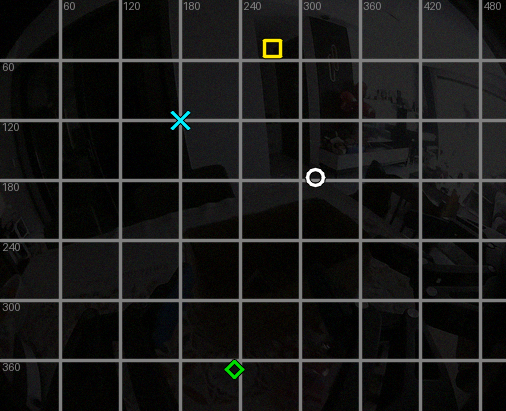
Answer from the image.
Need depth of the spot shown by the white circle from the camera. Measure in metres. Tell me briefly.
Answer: Close to 2.550m.
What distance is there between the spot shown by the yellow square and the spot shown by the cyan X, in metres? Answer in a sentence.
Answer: I get 2.860m.
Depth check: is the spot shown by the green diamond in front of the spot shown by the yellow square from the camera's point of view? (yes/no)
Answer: yes
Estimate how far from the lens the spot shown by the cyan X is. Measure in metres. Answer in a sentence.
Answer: The camera is 1.124m from the spot shown by the cyan X.
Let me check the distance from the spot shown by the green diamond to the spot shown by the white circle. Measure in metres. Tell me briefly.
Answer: ~2.612m
